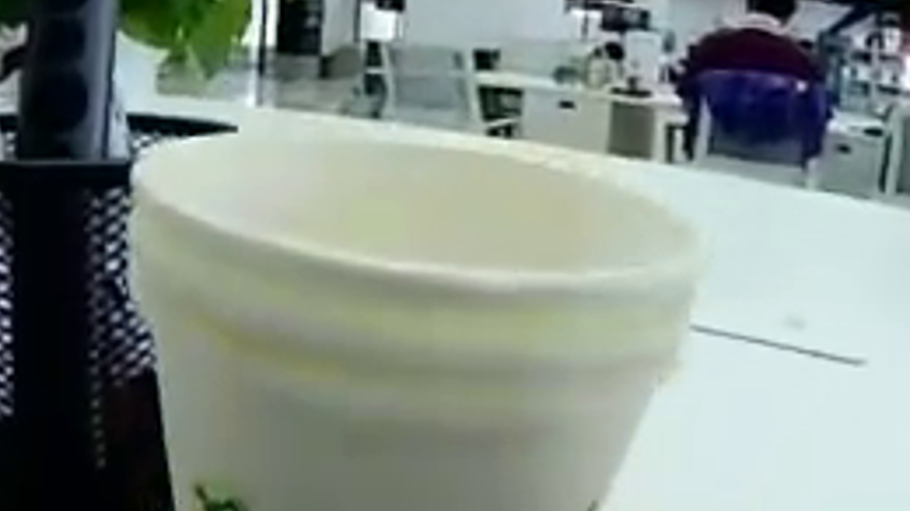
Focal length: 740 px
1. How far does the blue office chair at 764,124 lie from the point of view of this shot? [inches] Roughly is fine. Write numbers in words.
Eighty-three inches.
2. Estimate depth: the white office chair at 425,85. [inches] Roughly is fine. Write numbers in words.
One hundred thirty-one inches.
